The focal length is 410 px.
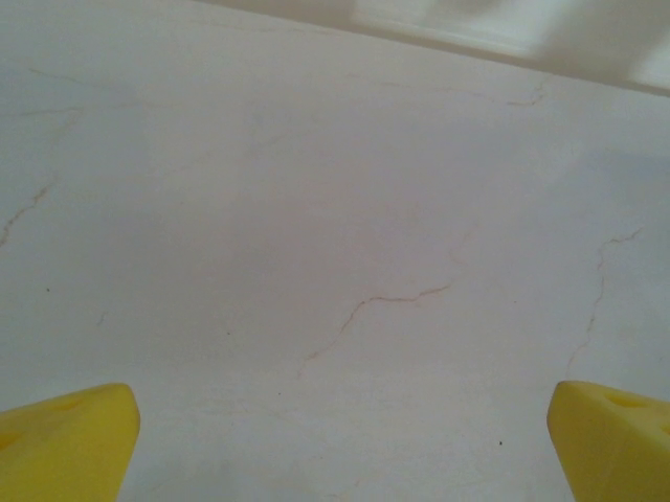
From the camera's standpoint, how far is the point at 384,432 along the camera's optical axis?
9.23 inches

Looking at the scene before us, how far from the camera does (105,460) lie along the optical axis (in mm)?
83

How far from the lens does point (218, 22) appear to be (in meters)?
0.37

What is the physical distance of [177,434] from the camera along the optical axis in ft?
0.68

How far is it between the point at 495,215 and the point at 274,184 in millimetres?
184

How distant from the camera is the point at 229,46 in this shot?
35.6cm

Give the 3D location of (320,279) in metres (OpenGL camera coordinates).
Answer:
(-0.010, -0.019, -0.271)

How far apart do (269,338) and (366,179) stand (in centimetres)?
14.9

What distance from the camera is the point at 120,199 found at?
0.855 feet

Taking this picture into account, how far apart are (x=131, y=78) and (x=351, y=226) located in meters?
0.20

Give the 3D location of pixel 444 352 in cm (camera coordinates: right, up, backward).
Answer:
(7.1, -6.7, -26.9)

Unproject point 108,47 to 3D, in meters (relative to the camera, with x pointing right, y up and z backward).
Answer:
(-0.178, 0.159, -0.319)

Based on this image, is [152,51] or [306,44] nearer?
[152,51]

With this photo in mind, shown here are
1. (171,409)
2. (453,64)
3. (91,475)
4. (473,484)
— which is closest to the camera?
(91,475)

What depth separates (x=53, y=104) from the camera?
11.08 inches

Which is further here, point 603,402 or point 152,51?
point 152,51

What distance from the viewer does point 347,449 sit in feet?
0.74

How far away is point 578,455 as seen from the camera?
0.283ft

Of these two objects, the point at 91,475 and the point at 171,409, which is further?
the point at 171,409

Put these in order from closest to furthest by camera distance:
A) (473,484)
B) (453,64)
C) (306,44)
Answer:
(473,484) → (306,44) → (453,64)

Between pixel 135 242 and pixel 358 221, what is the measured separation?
14.9 centimetres

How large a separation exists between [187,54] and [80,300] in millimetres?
221

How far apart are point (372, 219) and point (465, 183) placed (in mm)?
101
